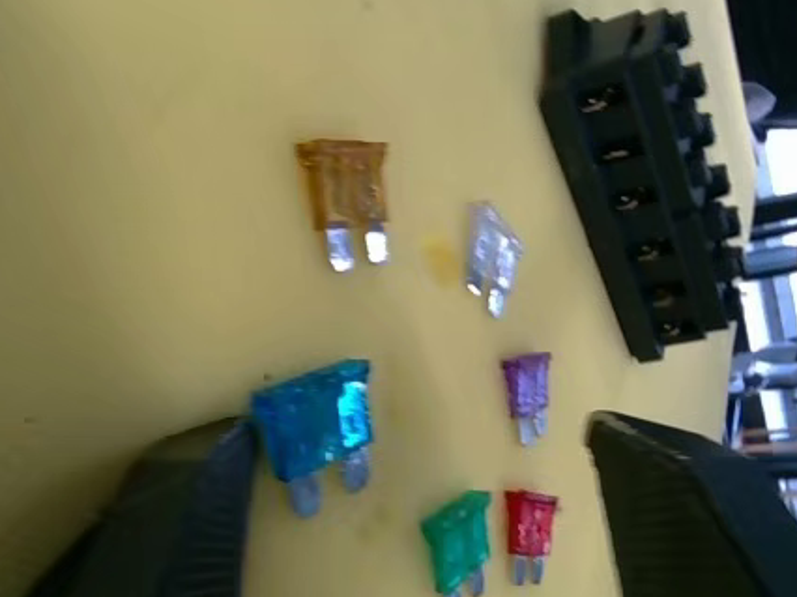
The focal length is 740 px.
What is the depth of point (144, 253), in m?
0.082
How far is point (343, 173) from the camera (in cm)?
11.0
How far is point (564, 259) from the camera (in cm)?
19.1
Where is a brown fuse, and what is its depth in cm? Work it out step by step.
Location: (345, 186)
Endpoints: (341, 138), (344, 269)
Size in the image = sqrt((344 - 341)^2 + (269 - 138)^2) = 131 px
Physical size ≈ 1.9 cm
Depth = focal length * physical size / size in the image = 740 * 1.9 / 131 = 10.7 cm
